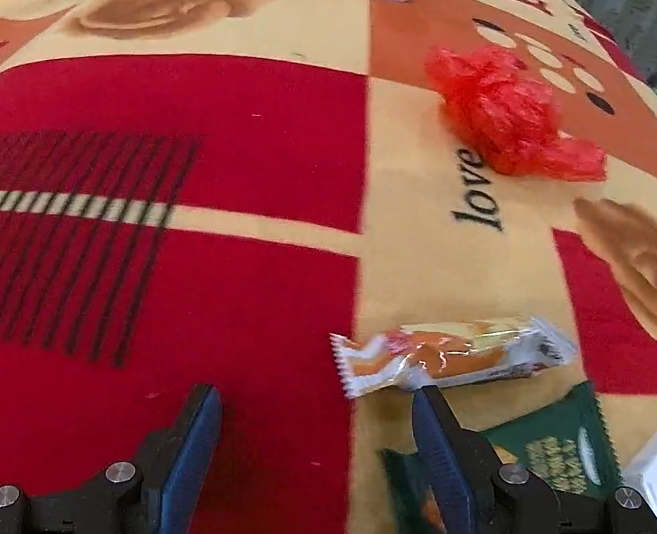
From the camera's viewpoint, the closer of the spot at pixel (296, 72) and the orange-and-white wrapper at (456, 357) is the orange-and-white wrapper at (456, 357).
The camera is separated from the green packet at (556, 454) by 11.5 centimetres.
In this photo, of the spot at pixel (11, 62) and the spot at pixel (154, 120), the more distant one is the spot at pixel (11, 62).
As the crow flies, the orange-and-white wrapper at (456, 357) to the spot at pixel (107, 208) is 14.3 centimetres.
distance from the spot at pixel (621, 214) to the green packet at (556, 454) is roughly 17.6 centimetres
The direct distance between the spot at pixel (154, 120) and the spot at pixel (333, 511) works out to 18.6 centimetres.
